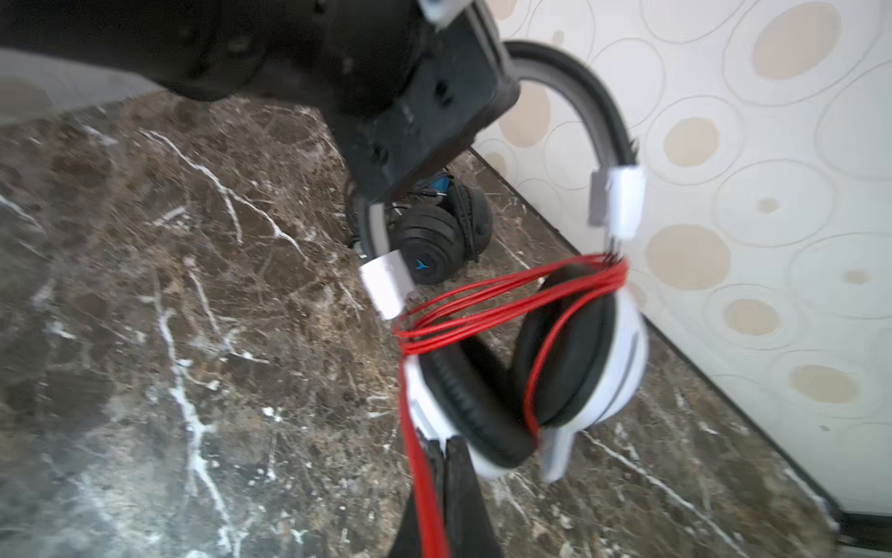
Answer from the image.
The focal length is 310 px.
> Would the white headphones located at [614, 368] lead if the white headphones located at [614, 368] and the black headphones located at [435, 242] got reeled in toward the camera together?
yes
> If a visual-servo error is the black headphones located at [435, 242]'s pixel position minus the white headphones located at [614, 368]'s, does the x part of that error point left or right?
left
> If you rotated this photo by 180 degrees, would the white headphones located at [614, 368] be the lower of the two, compared with the black headphones located at [435, 242]?
no
> Moving straight at a fixed speed, which of the white headphones located at [614, 368] or the black headphones located at [435, 242] would take the camera more seconds to touch?
the black headphones
